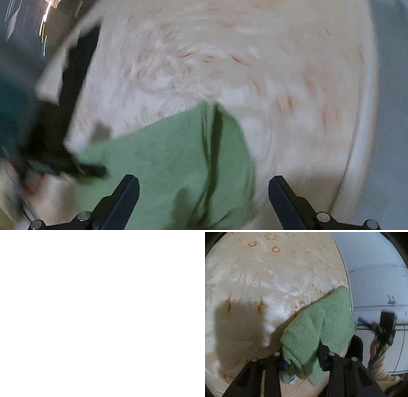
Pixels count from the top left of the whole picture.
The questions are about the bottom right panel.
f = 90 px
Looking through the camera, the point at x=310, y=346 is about 9.4 cm away.
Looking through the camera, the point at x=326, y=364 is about 7.1 cm away.
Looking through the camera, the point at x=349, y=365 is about 6.4 cm away.
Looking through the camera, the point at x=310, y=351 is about 9.3 cm away.
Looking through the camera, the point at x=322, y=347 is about 9.4 cm away.
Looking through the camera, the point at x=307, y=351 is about 9.1 cm away.
